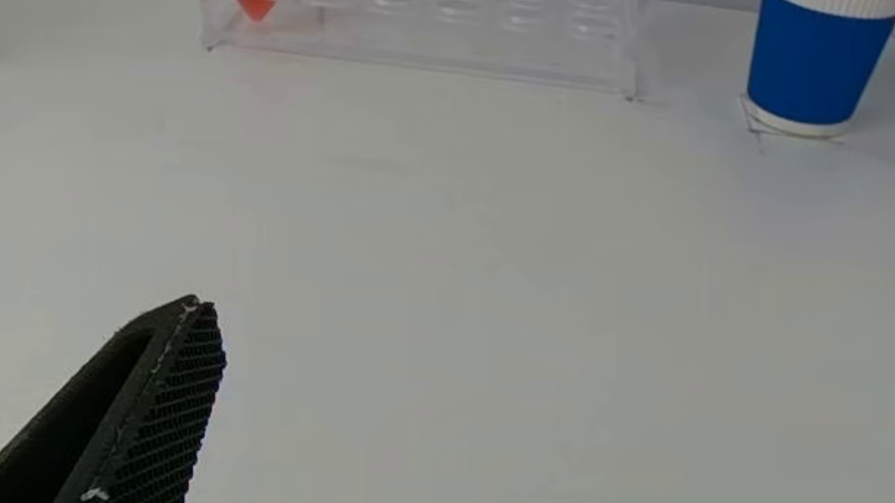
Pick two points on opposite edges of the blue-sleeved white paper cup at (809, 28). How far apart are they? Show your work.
Actual size ≈ 6.3 cm
Opposite edges: (760, 21), (887, 41)
Apparent size = sqrt((887 - 760)^2 + (41 - 21)^2) = 129 px
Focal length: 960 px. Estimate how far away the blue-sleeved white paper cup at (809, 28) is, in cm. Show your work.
Depth = focal length * actual size / apparent size = 960 * 6.3 / 129 = 46.9 cm
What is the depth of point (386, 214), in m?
0.400
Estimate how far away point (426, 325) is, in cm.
34.4
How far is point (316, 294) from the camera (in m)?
0.351
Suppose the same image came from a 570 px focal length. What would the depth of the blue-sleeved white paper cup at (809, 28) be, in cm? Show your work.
Depth = focal length * actual size / apparent size = 570 * 6.3 / 129 = 27.8 cm
